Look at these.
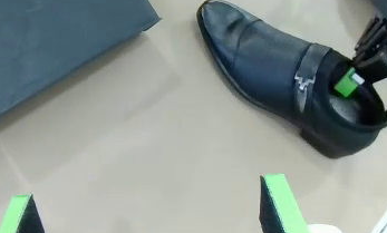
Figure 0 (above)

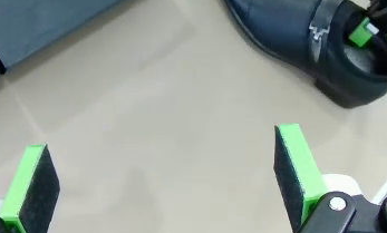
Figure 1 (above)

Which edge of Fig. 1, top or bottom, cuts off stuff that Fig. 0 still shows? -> top
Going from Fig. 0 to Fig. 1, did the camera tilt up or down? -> down
